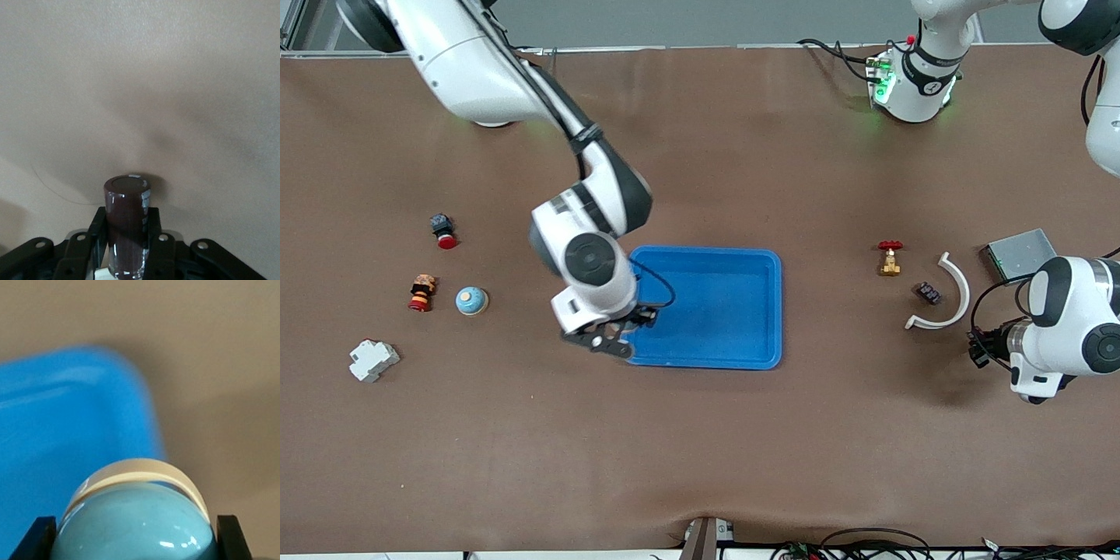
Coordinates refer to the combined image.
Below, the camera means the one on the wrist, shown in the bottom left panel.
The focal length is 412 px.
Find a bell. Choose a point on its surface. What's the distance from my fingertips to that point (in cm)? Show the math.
Where the fingertips would meet: at (135, 532), depth ≈ 16.4 cm
Bell: at (131, 551), depth ≈ 12.2 cm
Forward = object depth − fingertip depth = 12.2 − 16.4 = -4.2 cm
Right of the fingertips ≈ 0.2 cm
Down from the fingertips ≈ -1.0 cm
Straight-line distance = √(forward² + right² + down²) = √((-4.2)² + 0.2² + (-1.0)²) = 4.3 cm
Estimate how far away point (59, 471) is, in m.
0.248
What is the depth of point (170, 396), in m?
0.246
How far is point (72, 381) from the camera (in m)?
0.226
